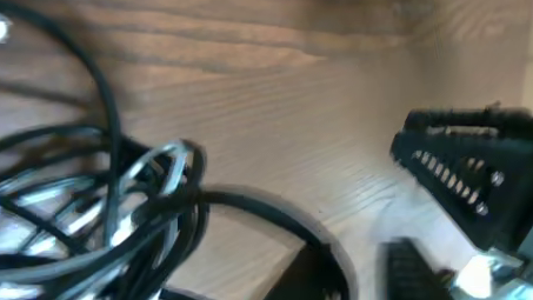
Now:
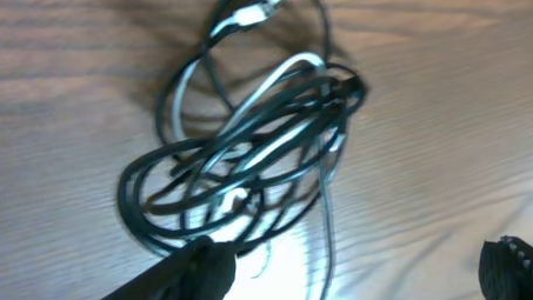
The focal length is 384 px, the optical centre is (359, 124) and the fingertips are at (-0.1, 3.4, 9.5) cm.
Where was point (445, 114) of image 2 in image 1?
[258, 164]
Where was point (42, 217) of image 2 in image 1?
out of view
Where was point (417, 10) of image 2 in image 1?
[231, 40]
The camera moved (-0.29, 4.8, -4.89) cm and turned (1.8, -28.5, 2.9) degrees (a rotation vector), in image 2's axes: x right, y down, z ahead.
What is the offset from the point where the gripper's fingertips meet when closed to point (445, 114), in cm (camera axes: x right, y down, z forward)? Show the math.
Same point in image 1: (258, 164)
Lens distortion: small
Corrected for the turn = (258, 164) rotated by (-1.8, 28.5, -2.9) degrees = (455, 176)
Parallax in y = 176 − 114 = 62 px
Pixels from centre = 176 − 124 = 52 px
Depth = (focal length × move down − pixels from centre × move ahead) / parallax = (384 × 4.8 − 52 × (-4.89)) / 62 = (1843.2 − (-254.28)) / 62 = 2097.48 / 62 = 33.8 cm
Right of the camera = (x − centre x) × depth / focal length = (445 − 359) × 33.8 / 384 = 7.6 cm
Down from the camera = (y − centre y) × depth / focal length = (114 − 124) × 33.8 / 384 = -0.9 cm
From the fingertips = (right, down, depth) − fingertips = (7.6, -0.9, 33.8) − (-0.1, 3.4, 9.5) = (7.7, -4.3, 24.3) cm
Between the fingers? no
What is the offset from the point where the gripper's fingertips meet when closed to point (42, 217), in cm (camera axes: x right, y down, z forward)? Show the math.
Same point in image 1: out of view, so can't triangulate
Depth by eye ≈ 22.3 cm
Right of the camera ≈ -18.7 cm
Down from the camera ≈ 5.5 cm
From the fingertips = (right, down, depth) − fingertips = (-18.7, 5.5, 22.3) − (-0.1, 3.4, 9.5) = (-18.6, 2.1, 12.8) cm
Between the fingers? no
